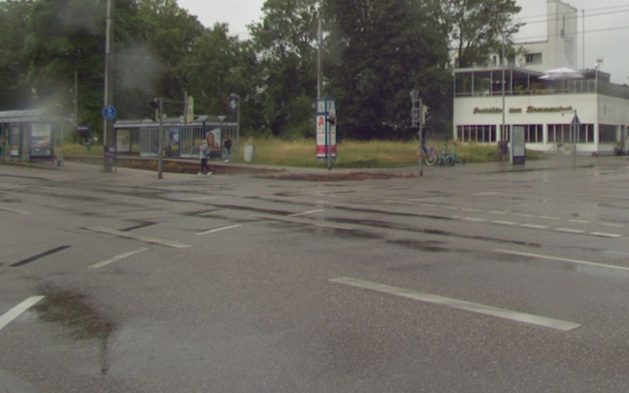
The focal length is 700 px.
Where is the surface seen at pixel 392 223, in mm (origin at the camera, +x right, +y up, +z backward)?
(1514, -493, -13451)

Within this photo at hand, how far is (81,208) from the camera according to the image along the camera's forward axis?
54.5ft

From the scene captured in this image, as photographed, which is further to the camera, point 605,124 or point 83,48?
point 83,48

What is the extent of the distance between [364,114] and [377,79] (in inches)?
139

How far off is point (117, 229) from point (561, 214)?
933 cm

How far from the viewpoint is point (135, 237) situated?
1110 centimetres

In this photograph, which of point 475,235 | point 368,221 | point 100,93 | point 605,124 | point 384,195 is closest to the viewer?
point 475,235

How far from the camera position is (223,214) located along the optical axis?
15196 millimetres

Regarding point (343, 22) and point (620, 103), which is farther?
point (343, 22)

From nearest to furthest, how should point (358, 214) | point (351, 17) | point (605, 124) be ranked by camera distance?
point (358, 214), point (605, 124), point (351, 17)

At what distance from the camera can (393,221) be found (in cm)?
1370

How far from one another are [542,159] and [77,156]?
39.0m

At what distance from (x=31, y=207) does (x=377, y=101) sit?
1913 inches

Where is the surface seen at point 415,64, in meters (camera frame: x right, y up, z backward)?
(9.18, 11.57, -62.18)

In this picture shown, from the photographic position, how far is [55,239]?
36.1 feet

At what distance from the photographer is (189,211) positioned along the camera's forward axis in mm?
15889

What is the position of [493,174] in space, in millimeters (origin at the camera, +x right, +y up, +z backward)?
(9100, 1029, -34933)

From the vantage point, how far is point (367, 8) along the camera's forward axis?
61.6 meters

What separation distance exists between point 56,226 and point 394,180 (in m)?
19.9

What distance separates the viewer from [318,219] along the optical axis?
14.3 metres

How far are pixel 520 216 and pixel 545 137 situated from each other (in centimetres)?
4431

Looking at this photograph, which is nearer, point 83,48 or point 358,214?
point 358,214

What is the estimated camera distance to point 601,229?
12643 mm
